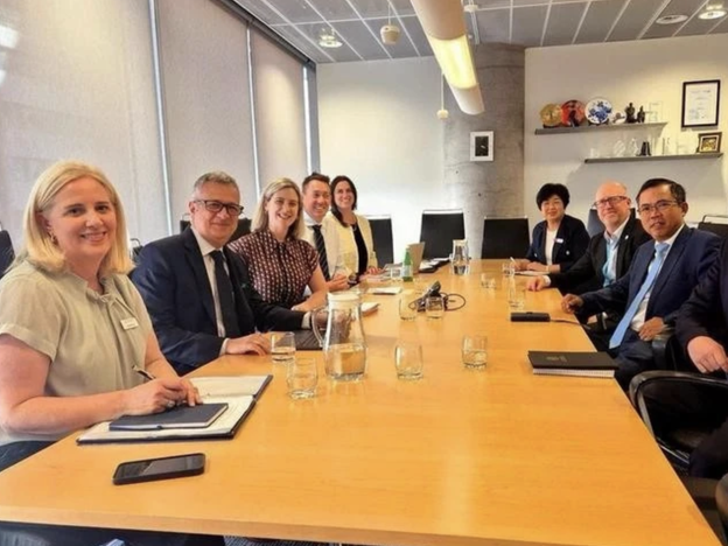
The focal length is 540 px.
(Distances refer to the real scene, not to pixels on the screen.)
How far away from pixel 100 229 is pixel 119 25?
111 inches

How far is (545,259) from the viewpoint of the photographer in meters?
4.43

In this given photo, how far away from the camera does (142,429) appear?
3.56 ft

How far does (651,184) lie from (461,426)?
6.71 feet

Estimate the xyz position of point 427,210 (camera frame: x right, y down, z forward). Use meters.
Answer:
(0.77, -0.75, 6.42)

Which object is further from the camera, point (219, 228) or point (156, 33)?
point (156, 33)

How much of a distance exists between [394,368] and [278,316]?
833 mm

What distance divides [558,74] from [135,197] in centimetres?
471

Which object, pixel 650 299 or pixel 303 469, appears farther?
pixel 650 299

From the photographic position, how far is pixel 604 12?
16.2 feet

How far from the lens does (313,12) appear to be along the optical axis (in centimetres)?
501

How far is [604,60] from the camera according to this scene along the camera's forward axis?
19.3 ft

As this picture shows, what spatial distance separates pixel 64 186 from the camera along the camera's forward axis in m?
1.38

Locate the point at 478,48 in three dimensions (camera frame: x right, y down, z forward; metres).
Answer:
(1.29, -2.52, 5.98)

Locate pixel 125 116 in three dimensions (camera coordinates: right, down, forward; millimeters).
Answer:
(-1581, -1044, 3694)

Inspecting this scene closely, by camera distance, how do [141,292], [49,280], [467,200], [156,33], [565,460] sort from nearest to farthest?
1. [565,460]
2. [49,280]
3. [141,292]
4. [156,33]
5. [467,200]

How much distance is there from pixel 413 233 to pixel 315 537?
6176 millimetres

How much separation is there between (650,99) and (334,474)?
6282mm

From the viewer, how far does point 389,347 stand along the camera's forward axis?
1738 millimetres

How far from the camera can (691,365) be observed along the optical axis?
6.57ft

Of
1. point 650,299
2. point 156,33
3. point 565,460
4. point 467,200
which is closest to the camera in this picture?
point 565,460

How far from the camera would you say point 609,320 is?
2.94 meters

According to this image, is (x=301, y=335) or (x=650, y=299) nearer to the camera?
(x=301, y=335)
